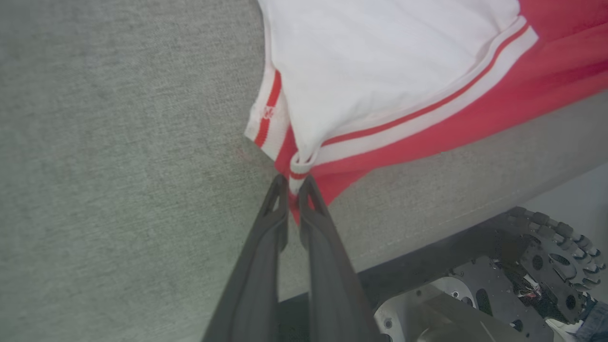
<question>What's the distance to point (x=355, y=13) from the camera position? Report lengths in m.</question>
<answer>0.113 m</answer>
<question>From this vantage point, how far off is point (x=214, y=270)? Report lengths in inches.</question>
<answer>4.7 in</answer>
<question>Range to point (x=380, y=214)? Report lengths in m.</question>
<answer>0.140 m</answer>
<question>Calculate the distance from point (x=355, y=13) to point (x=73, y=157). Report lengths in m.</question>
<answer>0.148 m</answer>
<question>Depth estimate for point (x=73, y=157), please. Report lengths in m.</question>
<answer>0.099 m</answer>
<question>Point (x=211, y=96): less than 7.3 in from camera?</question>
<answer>yes</answer>
